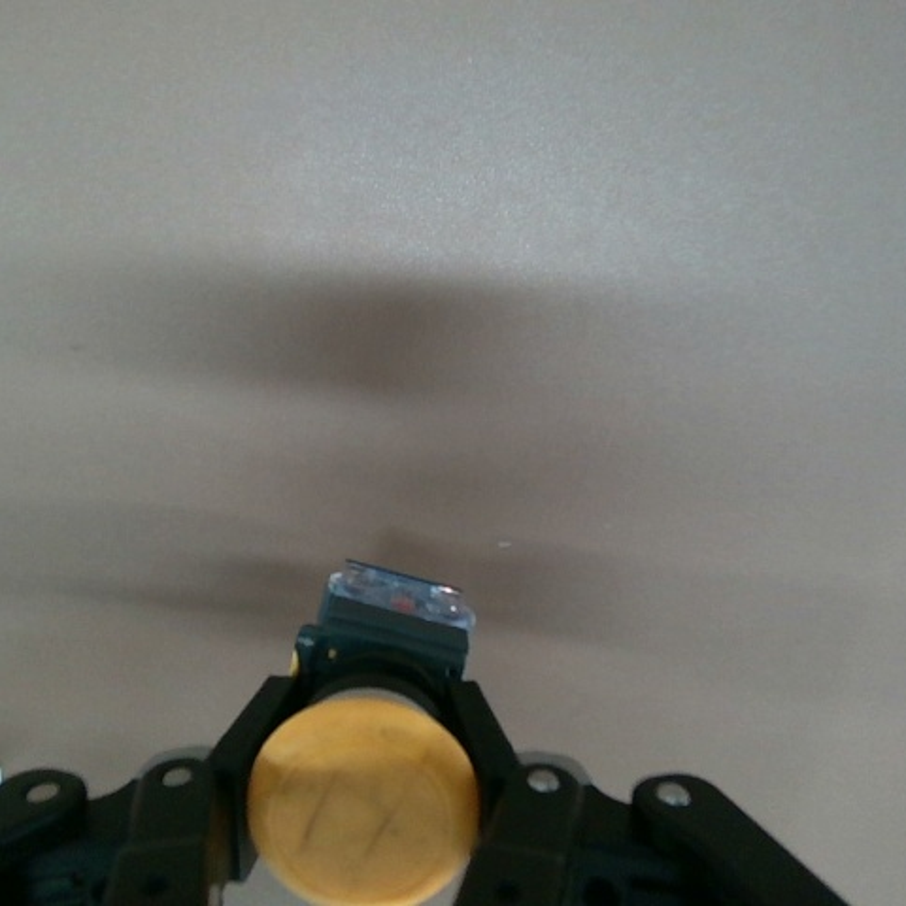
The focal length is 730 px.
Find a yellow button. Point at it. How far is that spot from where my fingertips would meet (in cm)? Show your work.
Where the fingertips would meet: pixel (377, 721), depth ≈ 16.4 cm
Yellow button: pixel (365, 797), depth ≈ 11.9 cm
Forward = object depth - fingertip depth = 11.9 - 16.4 = -4.5 cm
Right of the fingertips ≈ 0.1 cm
Down from the fingertips ≈ -0.4 cm
Distance = √(forward² + right² + down²) = √((-4.5)² + 0.1² + (-0.4)²) = 4.5 cm
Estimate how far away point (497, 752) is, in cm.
12.8
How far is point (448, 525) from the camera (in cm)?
23.3
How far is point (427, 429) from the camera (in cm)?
22.6
